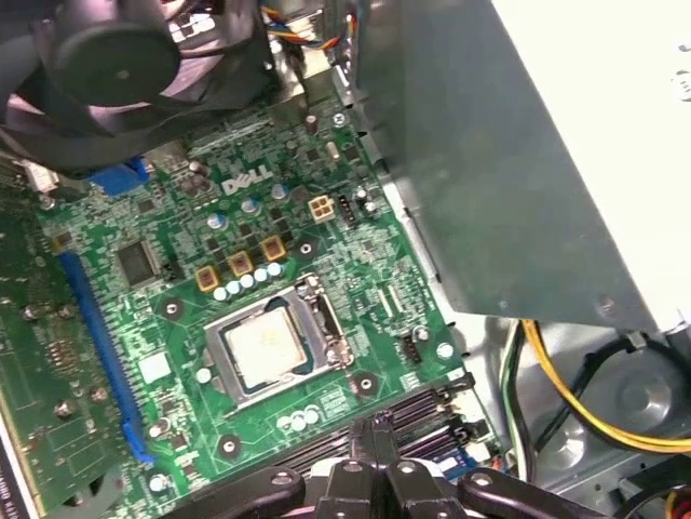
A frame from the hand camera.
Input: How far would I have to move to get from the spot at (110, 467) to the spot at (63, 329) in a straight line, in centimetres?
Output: 6.4 centimetres
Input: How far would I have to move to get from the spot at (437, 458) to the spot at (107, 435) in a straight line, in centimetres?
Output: 15.1 centimetres
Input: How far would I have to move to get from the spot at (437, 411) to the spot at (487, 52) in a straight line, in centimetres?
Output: 16.8 centimetres
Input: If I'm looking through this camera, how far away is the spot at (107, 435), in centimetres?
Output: 18.7 centimetres
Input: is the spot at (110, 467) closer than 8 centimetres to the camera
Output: no
